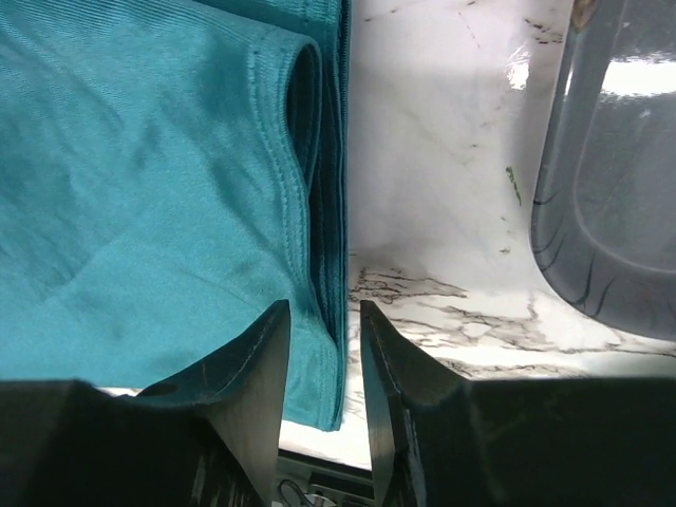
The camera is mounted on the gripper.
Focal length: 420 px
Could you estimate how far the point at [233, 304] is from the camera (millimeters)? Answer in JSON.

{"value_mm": 182}

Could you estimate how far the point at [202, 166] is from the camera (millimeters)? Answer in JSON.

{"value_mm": 133}

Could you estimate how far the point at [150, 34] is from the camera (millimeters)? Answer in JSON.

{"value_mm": 107}

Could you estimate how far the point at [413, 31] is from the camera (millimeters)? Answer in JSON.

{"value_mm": 95}

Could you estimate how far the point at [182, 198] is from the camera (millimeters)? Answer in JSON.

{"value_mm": 146}

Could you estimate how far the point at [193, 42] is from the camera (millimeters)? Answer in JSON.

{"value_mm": 105}

